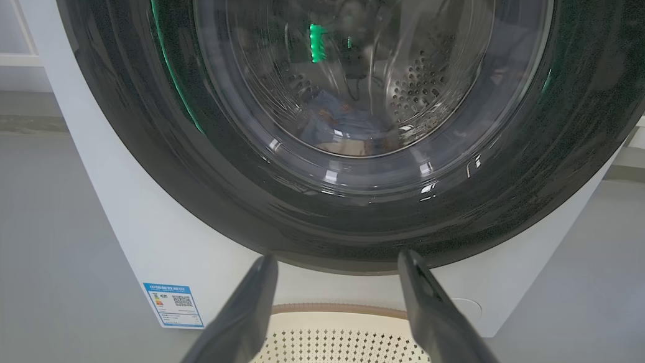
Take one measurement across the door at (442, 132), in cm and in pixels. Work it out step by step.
Real span ≈ 45.0 cm
Edges: (115, 132), (630, 132)
Span in the image = 630 - 115 = 515 px
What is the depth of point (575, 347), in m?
0.551
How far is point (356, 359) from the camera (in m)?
0.472
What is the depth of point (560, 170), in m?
0.282
